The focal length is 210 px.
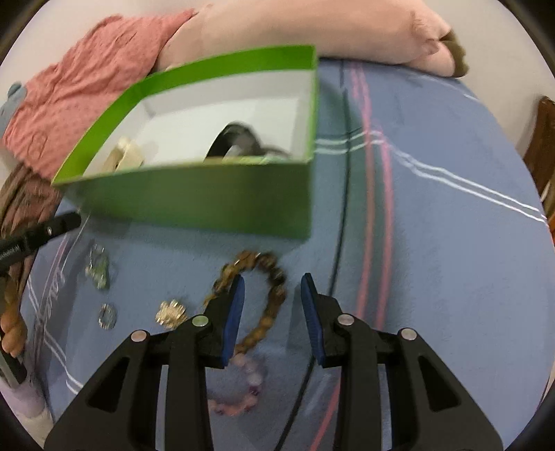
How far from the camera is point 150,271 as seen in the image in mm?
150

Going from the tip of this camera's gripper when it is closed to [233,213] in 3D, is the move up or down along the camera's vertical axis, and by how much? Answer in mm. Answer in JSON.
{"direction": "up", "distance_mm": 45}

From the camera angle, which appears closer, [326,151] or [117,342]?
[117,342]

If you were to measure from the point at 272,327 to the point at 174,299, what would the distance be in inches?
2.90

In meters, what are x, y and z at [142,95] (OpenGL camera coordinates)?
(-0.210, 0.210, -0.246)

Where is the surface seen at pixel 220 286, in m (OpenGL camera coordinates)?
(-0.035, -0.040, -0.136)

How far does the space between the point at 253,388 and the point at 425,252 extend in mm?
148

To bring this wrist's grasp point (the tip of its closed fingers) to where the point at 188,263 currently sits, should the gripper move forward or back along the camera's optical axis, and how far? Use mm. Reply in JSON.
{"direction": "forward", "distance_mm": 21}

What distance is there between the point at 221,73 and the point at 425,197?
27.0 centimetres

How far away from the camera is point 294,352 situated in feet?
0.366

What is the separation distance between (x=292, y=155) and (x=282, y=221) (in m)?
0.084

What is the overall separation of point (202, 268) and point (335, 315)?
0.333ft

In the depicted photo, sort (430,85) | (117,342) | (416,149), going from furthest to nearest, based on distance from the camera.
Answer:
(430,85), (416,149), (117,342)

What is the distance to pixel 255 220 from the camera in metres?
0.134

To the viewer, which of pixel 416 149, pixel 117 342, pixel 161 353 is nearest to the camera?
pixel 161 353

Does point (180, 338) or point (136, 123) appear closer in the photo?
point (180, 338)

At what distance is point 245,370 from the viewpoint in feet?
0.354

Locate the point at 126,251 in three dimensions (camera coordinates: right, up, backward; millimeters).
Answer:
(-137, -23, -163)

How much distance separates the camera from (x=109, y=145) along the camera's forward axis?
0.217 metres

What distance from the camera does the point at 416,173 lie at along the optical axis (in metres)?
0.160

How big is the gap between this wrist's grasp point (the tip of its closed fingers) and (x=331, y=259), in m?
0.041

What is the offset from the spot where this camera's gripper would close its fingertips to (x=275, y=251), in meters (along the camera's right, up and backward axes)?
(0.000, 0.019, -0.016)

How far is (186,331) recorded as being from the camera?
0.224ft

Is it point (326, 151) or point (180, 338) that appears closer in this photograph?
point (180, 338)

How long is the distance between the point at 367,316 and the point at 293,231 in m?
0.072

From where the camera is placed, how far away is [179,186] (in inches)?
4.34

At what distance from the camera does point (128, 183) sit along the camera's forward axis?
11.1 cm
